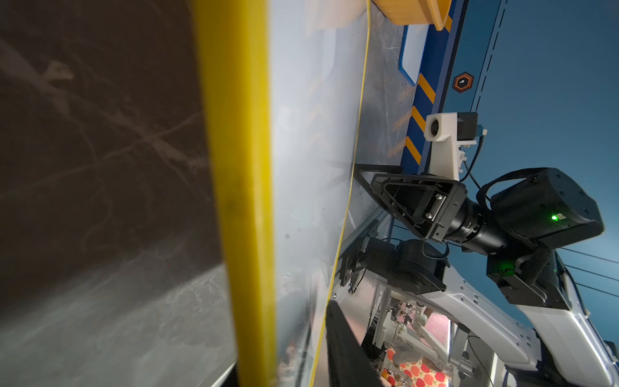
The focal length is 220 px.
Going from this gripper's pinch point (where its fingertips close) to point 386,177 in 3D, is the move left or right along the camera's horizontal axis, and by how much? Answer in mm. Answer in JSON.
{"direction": "right", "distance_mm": 95}

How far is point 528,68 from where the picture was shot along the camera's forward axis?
49.4cm

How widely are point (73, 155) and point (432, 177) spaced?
0.900 ft

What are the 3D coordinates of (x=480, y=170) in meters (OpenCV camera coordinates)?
(0.477, -0.048, 0.579)

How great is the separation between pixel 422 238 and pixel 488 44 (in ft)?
1.862

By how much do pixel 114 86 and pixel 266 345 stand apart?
4.10 inches

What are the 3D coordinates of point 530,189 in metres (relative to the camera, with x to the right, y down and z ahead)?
(0.246, -0.001, 0.233)

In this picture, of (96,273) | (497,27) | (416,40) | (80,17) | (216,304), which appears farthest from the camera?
(497,27)

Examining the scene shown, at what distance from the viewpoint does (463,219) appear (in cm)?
27.1

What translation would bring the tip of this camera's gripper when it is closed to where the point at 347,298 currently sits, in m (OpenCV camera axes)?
(0.099, 0.174, 0.382)

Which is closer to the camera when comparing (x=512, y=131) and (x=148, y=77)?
(x=148, y=77)

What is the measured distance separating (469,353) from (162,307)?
39.78 inches

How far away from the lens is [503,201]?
0.259 metres

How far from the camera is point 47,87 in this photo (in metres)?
0.071

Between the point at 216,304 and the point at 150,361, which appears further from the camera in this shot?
the point at 216,304

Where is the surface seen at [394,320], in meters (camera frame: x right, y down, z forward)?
(0.503, 0.670, 1.185)

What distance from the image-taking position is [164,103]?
0.329 ft

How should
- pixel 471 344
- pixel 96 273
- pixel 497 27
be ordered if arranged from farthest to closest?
pixel 471 344
pixel 497 27
pixel 96 273

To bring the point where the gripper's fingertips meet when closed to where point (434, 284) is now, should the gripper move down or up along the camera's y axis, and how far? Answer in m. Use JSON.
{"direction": "down", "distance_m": 0.101}

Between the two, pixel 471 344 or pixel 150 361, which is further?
pixel 471 344

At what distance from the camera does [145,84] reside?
0.305 ft

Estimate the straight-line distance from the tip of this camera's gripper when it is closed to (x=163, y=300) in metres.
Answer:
0.084

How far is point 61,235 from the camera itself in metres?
0.082

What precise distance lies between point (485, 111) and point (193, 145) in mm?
698

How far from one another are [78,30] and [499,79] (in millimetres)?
740

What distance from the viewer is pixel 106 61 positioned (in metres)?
0.082

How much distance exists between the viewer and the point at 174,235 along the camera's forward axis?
11.9 cm
